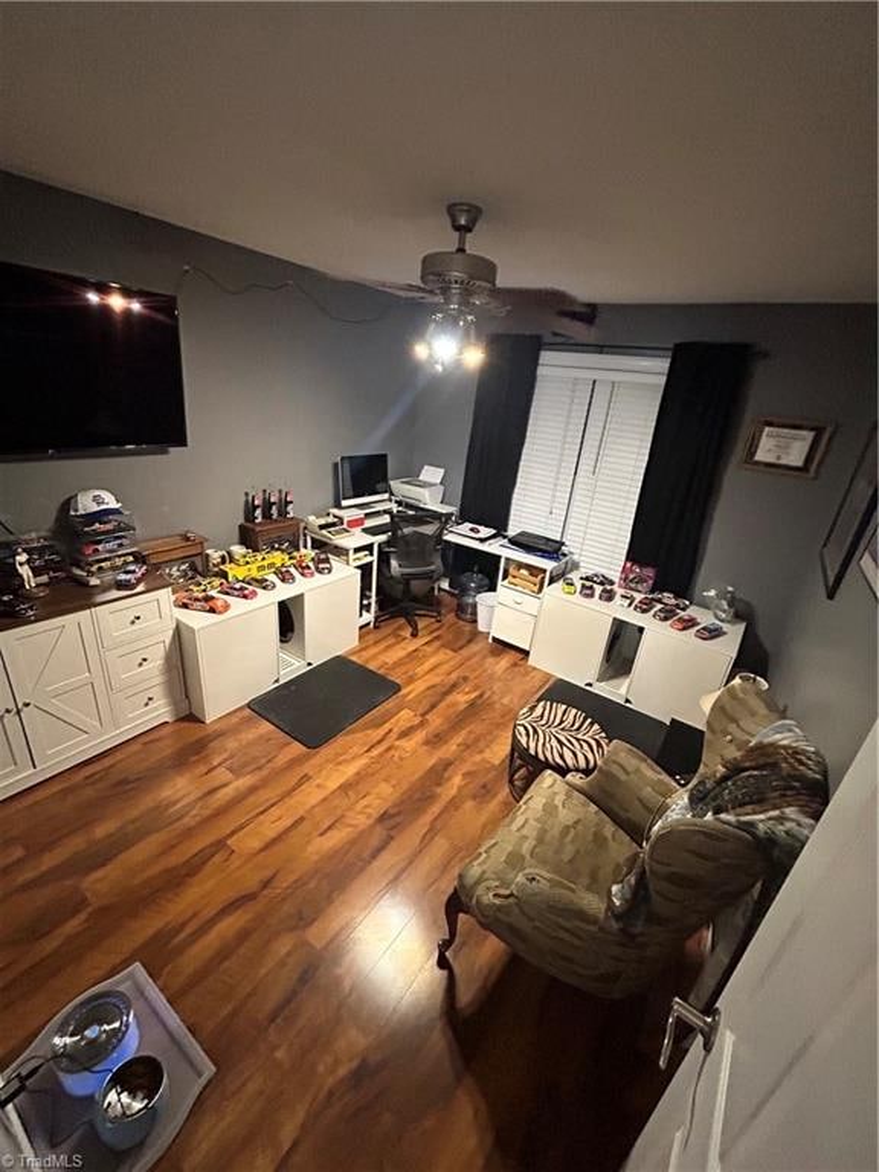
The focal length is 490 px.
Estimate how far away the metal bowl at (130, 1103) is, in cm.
113.5
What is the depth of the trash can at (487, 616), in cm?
345.7
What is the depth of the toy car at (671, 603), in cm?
280.7
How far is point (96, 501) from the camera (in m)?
2.117
